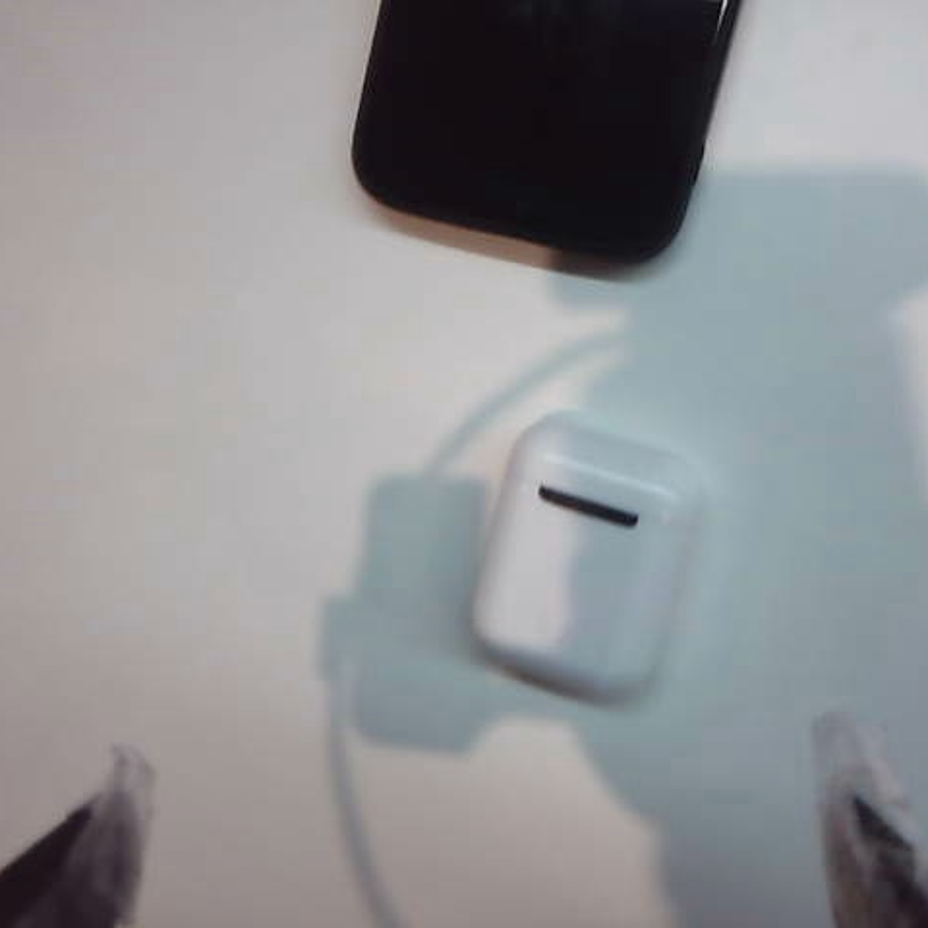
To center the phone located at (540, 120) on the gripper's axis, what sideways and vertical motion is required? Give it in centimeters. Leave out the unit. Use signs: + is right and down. (0.2, -4.4)
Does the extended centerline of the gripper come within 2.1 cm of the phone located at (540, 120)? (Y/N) N.
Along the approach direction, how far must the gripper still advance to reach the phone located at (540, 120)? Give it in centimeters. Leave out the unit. 14.3
